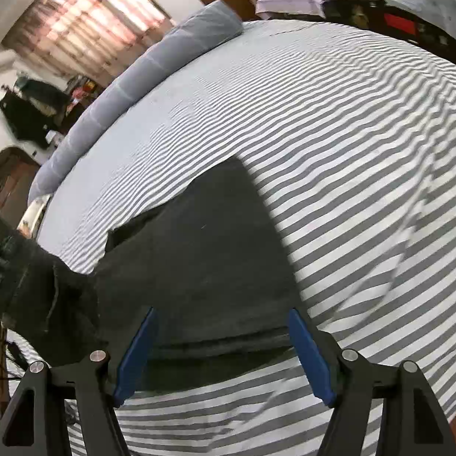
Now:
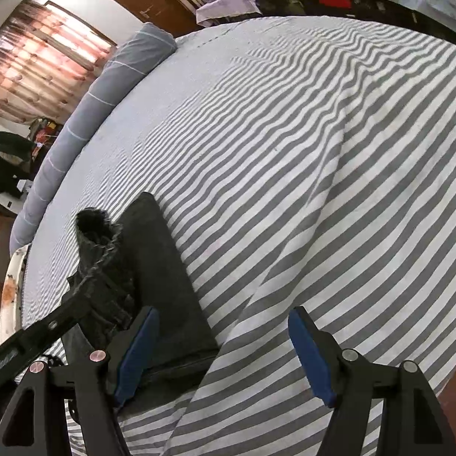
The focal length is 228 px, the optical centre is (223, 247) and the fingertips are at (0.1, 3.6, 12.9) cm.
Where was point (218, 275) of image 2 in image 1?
[318, 251]
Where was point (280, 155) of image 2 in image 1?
[380, 158]
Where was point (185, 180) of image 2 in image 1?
[279, 155]
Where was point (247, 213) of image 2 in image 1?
[351, 199]
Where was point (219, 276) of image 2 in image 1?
[320, 252]
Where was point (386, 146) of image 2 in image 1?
out of view
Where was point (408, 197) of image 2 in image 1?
out of view
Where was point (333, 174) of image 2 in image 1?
[428, 187]
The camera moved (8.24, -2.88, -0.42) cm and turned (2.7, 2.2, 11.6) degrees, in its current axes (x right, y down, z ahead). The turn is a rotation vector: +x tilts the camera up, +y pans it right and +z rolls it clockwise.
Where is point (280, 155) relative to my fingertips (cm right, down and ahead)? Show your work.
Match in image 1: (380, 158)
Lens distortion: too large to triangulate
Depth: about 20.0 cm
Right of the camera: about 5.4 cm
Down from the camera: about -8.8 cm
From the fingertips = (right, down, depth) - fingertips = (5.4, -8.8, 20.0) - (0.1, 3.6, 12.9) = (5.3, -12.4, 7.1) cm
Between the fingers? no
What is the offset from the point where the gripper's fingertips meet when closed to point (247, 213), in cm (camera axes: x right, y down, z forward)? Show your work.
Match in image 1: (351, 199)
Lens distortion: too large to triangulate
Depth: about 20.0 cm
Right of the camera = (x - centre x) * depth / focal length = (247 - 223) * 20.0 / 228 = 2.1 cm
Down from the camera = (y - centre y) * depth / focal length = (213 - 247) * 20.0 / 228 = -3.0 cm
From the fingertips = (right, down, depth) - fingertips = (2.1, -3.0, 20.0) - (0.1, 3.6, 12.9) = (2.0, -6.6, 7.1) cm
Between the fingers? no
